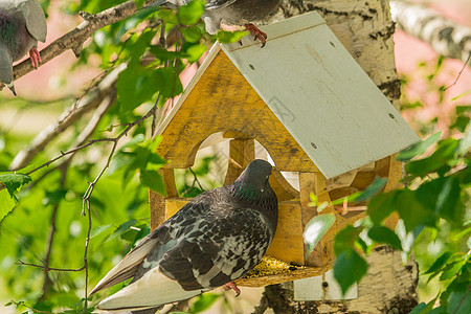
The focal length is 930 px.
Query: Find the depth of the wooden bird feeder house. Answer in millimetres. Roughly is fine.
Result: 1116 mm
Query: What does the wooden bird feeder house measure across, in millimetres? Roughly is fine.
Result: 290 mm
